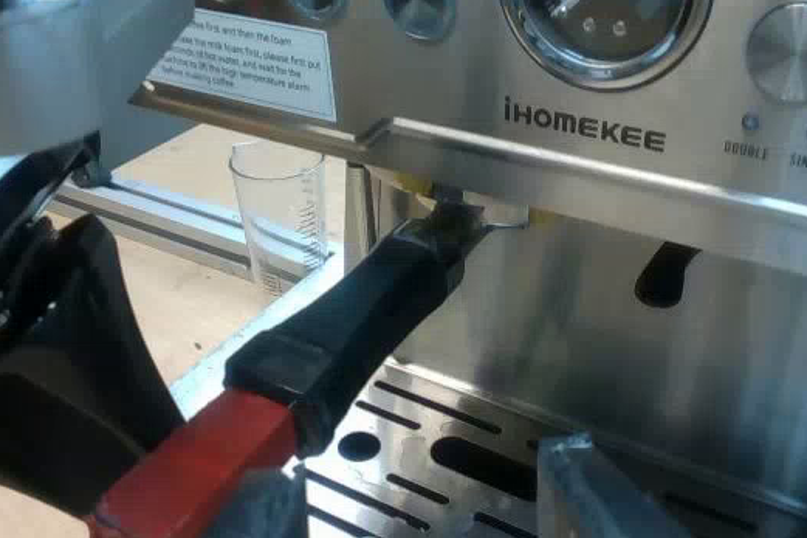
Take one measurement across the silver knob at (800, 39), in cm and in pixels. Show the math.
True span ≈ 1.9 cm
Edge pixels: (800, 3), (800, 103)
Apparent span = 103 - 3 = 100 px
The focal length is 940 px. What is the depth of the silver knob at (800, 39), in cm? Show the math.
Depth = focal length · true span / apparent span = 940 · 1.9 / 100 = 17.9 cm
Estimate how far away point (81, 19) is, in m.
0.151
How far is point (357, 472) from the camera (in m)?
0.398
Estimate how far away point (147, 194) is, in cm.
66.9
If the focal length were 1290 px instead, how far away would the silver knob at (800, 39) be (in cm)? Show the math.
Depth = focal length · true span / apparent span = 1290 · 1.9 / 100 = 24.5 cm
